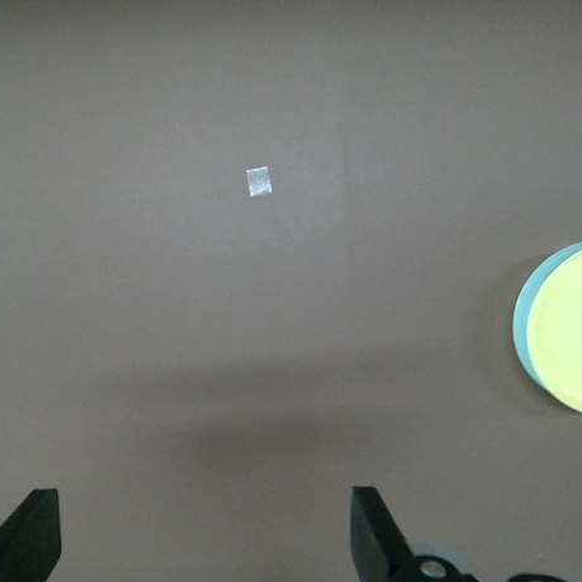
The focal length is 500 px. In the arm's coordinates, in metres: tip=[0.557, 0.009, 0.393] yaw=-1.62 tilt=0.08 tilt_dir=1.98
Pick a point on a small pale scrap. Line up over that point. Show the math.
Small pale scrap: pixel (259, 181)
Spot straight below the gripper: (253, 323)
Offset right in the image ≈ 0.009 m
Offset up in the image ≈ 0.156 m
Image right, in the arm's axes = (cos(yaw), sin(yaw)) = (cos(-1.62), sin(-1.62)) = (-0.049, -0.999)
Image up, in the arm's axes = (-sin(yaw), cos(yaw)) = (0.999, -0.049)
Move = offset right × image right + offset up × image up = 0.009 × (-0.049, -0.999) + 0.156 × (0.999, -0.049) = (0.155, -0.017) m
Goal = tip + move = (0.557, 0.009) + (0.155, -0.017) = (0.712, -0.008) m
Length of the move = √(0.155² + (-0.017)²) = 0.156 m
Lined up before moving (within 0.02 m)? 0.156 ≥ 0.02, so no
